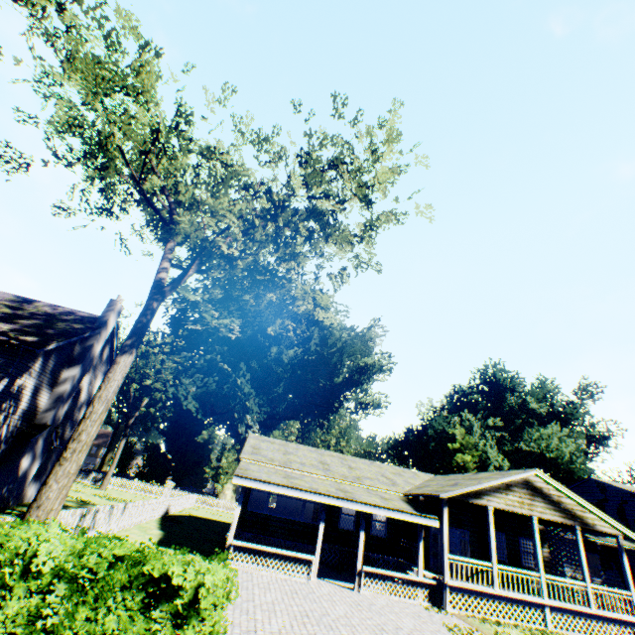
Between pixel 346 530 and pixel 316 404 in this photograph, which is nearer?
pixel 346 530

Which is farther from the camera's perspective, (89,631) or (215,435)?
(215,435)

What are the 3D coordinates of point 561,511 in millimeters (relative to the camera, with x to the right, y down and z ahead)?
(13054, 10395, 17016)

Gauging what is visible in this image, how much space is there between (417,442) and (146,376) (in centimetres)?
4308

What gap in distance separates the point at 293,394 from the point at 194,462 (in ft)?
75.4

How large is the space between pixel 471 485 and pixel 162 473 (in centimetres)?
5239

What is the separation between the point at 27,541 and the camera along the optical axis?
5168 millimetres

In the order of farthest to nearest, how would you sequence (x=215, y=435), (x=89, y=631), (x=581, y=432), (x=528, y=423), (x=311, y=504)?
(x=215, y=435)
(x=528, y=423)
(x=581, y=432)
(x=311, y=504)
(x=89, y=631)

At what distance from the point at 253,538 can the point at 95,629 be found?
1445 cm

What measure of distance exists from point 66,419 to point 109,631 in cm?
2002

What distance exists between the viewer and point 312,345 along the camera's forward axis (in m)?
47.8

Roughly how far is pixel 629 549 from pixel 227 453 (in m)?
40.2

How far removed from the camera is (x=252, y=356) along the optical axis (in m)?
47.7

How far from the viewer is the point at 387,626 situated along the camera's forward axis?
10391 millimetres

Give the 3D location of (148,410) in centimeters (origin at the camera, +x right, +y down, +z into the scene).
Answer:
(-2076, 1139, 3897)

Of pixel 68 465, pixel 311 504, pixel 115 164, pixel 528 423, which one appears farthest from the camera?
pixel 528 423

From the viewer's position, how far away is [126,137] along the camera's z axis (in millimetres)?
13656

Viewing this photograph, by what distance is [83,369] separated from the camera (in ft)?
63.8

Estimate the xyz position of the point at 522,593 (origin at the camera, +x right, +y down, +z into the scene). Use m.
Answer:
(10.38, 13.99, 16.08)

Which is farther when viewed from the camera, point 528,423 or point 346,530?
point 528,423

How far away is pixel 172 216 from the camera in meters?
15.3

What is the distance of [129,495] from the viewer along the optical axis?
34562mm

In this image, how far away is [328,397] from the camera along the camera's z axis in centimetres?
5347
